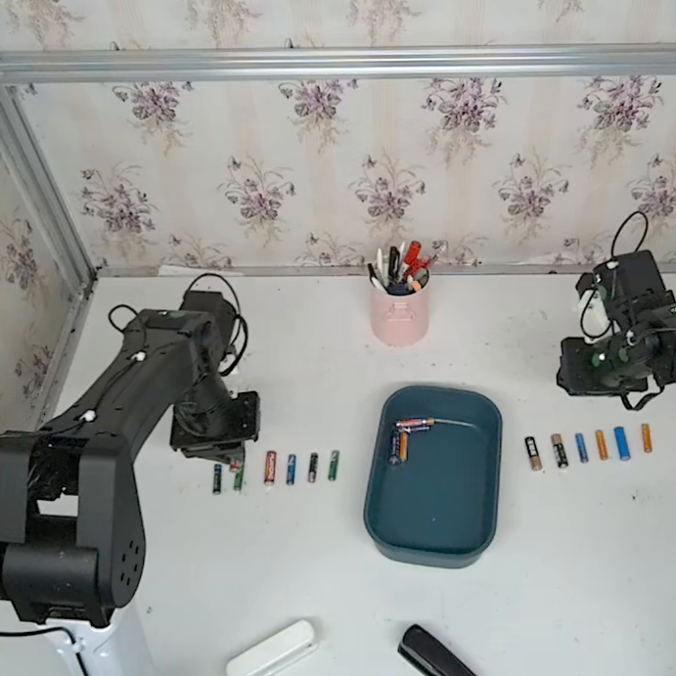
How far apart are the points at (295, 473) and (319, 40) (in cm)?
59.2
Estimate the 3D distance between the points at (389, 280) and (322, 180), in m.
0.20
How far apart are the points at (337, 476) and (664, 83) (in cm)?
72.8
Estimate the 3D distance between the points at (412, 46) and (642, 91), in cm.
34.4
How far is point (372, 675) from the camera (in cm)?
81.3
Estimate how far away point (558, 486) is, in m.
0.97
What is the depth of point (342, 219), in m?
1.20
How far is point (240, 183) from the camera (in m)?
1.14
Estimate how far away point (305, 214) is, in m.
1.19
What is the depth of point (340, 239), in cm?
122.9
